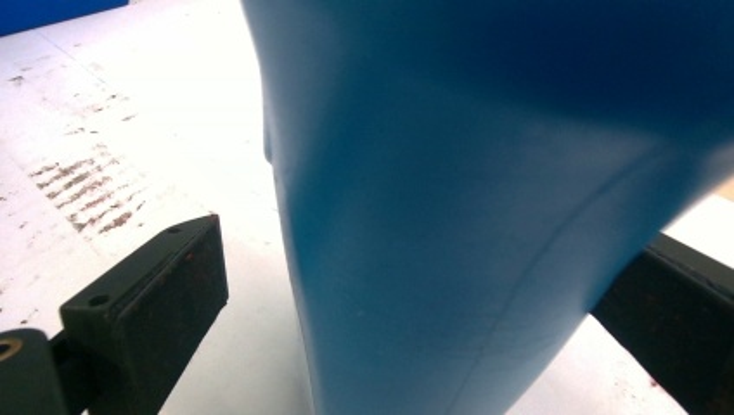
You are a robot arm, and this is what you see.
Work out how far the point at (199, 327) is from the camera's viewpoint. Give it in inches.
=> 3.2 inches.
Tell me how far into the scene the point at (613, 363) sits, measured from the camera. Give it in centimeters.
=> About 16.3 centimeters.
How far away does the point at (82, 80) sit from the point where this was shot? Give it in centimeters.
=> Roughly 27.9 centimeters from the viewpoint.
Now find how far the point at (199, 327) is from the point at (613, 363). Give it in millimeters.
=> I get 172 millimeters.
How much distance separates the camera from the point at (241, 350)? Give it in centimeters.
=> Estimated at 15.6 centimeters.
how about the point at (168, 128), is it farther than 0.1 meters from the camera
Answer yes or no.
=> yes
